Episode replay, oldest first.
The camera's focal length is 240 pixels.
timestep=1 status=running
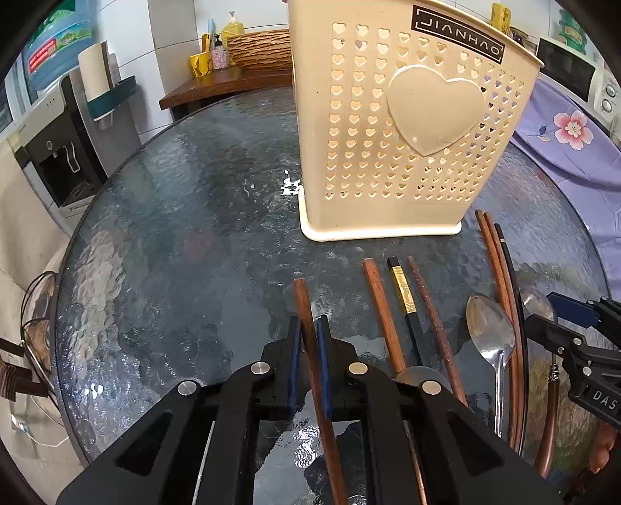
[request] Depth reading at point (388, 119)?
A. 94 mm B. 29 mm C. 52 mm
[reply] A
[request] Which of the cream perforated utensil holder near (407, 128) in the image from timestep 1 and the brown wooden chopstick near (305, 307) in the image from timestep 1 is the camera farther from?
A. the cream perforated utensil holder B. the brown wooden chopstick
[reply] B
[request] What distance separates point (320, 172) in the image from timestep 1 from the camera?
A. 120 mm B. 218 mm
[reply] A
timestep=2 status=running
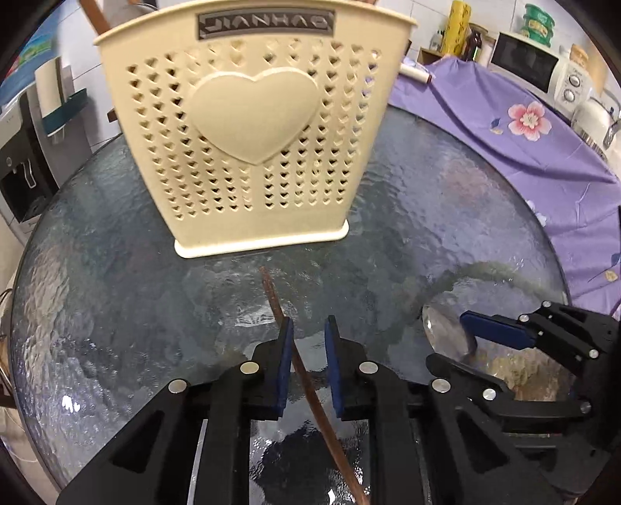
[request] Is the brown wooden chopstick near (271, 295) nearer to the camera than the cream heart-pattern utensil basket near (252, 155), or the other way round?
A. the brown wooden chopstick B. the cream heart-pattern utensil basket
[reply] B
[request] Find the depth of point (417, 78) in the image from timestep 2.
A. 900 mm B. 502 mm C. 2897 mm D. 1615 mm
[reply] B
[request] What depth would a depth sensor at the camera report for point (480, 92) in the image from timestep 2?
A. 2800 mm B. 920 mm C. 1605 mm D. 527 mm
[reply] D
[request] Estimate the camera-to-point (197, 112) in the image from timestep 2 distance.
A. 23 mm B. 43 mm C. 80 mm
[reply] C
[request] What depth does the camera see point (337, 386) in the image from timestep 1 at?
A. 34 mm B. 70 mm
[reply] B
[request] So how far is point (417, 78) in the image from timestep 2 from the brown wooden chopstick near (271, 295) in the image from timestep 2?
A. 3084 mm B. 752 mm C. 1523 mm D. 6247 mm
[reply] B
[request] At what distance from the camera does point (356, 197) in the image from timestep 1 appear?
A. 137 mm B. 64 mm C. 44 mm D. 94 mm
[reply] A
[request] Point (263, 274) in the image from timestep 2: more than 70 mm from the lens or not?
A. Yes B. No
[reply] A
